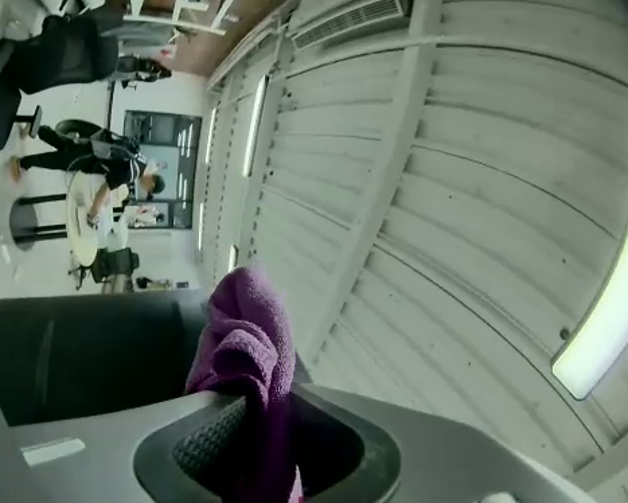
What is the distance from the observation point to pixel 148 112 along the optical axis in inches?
133.11

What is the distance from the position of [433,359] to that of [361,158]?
4.820 feet

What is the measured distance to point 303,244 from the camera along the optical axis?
2077mm

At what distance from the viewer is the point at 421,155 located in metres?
1.207

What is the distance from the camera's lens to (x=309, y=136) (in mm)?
1987

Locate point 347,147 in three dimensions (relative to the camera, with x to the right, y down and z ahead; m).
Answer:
(0.295, -0.859, 1.645)

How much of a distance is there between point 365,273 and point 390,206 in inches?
19.96

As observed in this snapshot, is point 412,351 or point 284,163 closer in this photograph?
point 412,351

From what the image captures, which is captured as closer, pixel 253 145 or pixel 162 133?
pixel 253 145

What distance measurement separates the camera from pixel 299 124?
83.50 inches

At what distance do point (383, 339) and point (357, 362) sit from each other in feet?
1.112

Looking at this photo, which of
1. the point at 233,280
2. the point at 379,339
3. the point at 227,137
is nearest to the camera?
the point at 233,280

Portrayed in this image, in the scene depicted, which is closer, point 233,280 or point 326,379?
point 233,280

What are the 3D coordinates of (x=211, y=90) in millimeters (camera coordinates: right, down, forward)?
(-2284, -4080, 4006)

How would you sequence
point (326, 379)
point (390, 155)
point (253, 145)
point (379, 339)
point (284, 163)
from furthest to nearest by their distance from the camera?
point (284, 163)
point (253, 145)
point (326, 379)
point (379, 339)
point (390, 155)

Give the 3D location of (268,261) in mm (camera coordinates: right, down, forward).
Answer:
(-590, 127, 2600)

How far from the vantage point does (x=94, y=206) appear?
1172 millimetres

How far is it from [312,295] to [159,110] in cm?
543.1

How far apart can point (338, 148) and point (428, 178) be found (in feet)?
2.741

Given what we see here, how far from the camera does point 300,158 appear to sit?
6.913 ft

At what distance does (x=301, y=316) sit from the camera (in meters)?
2.039

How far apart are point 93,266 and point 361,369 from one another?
3962 millimetres

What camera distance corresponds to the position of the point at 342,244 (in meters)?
1.691
